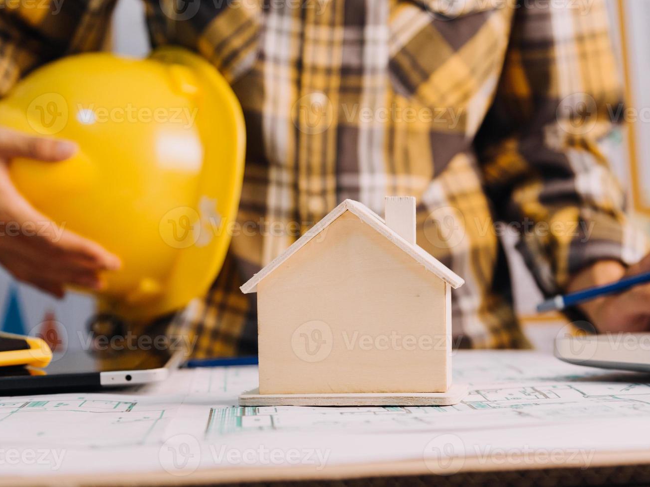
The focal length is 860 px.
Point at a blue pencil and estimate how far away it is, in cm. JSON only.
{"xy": [645, 278], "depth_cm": 64.1}
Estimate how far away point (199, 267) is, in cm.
68.1
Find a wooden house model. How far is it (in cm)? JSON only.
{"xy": [355, 308], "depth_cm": 42.1}
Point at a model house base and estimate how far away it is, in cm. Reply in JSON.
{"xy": [356, 398], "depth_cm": 41.2}
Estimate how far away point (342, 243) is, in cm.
42.1
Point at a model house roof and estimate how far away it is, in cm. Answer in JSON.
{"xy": [377, 227], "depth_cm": 41.3}
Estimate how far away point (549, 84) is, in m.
0.887
